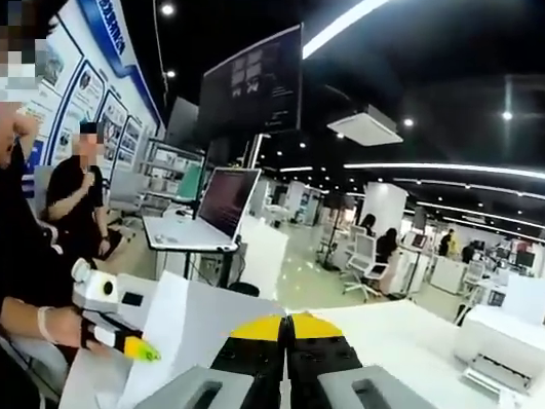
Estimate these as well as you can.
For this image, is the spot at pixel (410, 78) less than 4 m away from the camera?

Yep

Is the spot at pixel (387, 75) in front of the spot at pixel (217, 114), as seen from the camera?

Nope

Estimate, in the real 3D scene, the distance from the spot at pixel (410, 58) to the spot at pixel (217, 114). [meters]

Roughly 2.24 m

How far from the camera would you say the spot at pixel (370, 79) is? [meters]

Roughly 2.26 m

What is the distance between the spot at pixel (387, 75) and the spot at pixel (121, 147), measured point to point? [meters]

Roughly 3.98 m

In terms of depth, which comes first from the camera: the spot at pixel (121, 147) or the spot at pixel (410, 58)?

The spot at pixel (410, 58)

